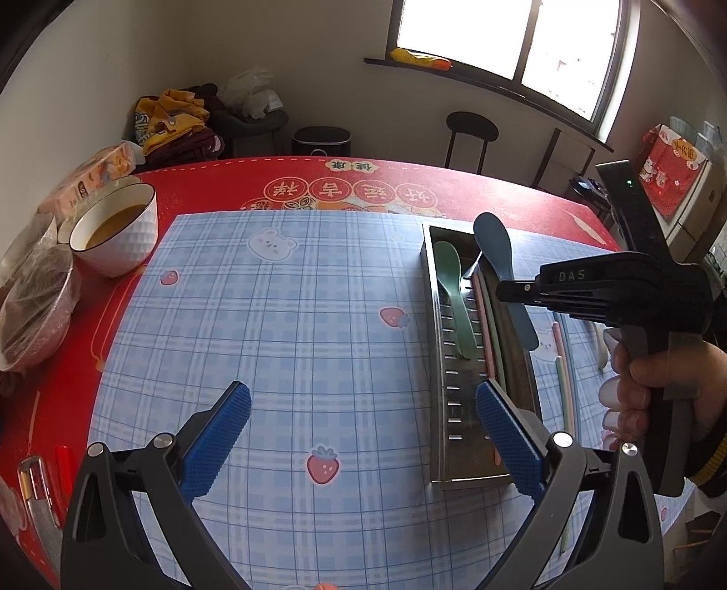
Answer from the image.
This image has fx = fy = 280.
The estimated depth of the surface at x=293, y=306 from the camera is 28 centimeters.
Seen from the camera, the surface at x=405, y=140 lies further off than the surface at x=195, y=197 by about 72 centimeters.
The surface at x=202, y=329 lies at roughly 25 centimeters from the camera.
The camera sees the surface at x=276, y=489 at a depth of 17 centimeters.
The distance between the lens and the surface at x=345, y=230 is 36 centimeters.
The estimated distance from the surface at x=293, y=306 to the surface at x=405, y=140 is 114 centimeters.
